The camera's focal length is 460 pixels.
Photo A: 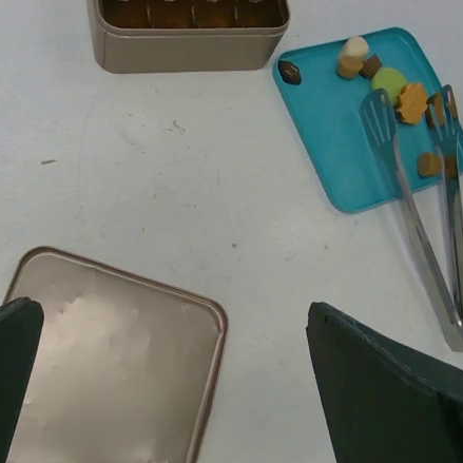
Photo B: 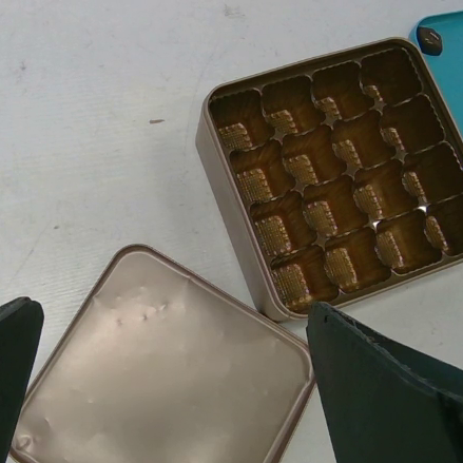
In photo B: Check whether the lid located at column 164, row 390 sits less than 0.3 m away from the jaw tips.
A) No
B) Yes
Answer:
B) Yes
